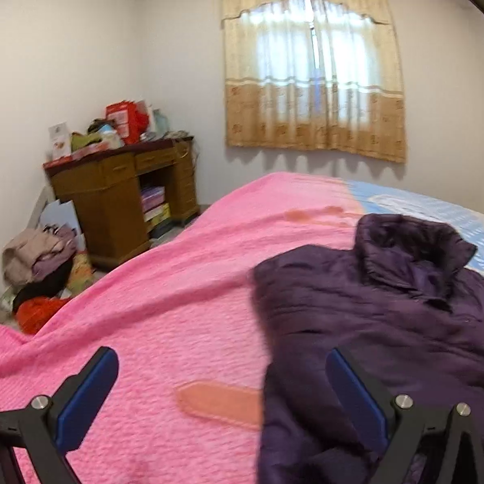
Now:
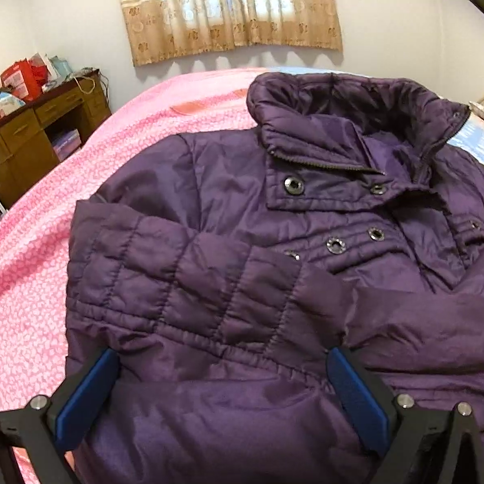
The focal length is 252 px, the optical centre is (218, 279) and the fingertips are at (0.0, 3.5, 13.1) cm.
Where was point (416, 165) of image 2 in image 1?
[441, 285]
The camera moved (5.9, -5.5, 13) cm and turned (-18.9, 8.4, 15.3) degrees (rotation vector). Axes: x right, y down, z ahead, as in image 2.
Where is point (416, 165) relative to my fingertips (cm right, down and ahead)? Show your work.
Match in image 1: (441, 285)
Lens distortion: too large to triangulate
Depth by eye ≈ 16.2 cm
Right of the camera ≈ 18.6 cm
Down from the camera ≈ -10.7 cm
From the fingertips = (right, down, depth) - fingertips = (18.6, -10.7, 16.2) - (0.0, 3.5, 13.1) = (18.6, -14.2, 3.1) cm
If I closed now, would that point be between the fingertips? no
